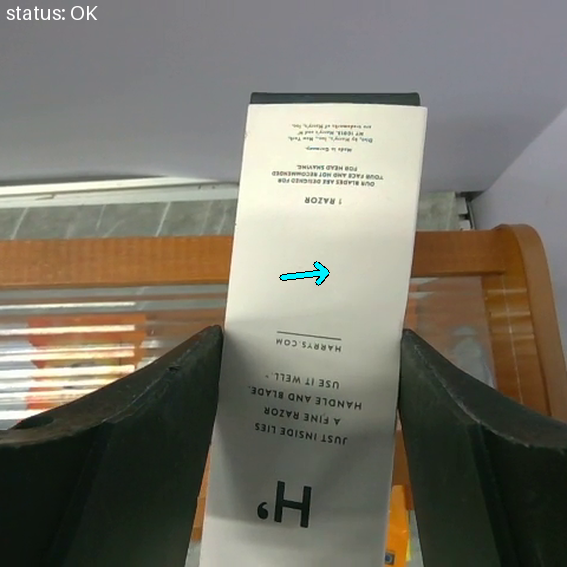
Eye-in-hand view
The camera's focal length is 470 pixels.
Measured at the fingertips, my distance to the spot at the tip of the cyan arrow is 25 mm.
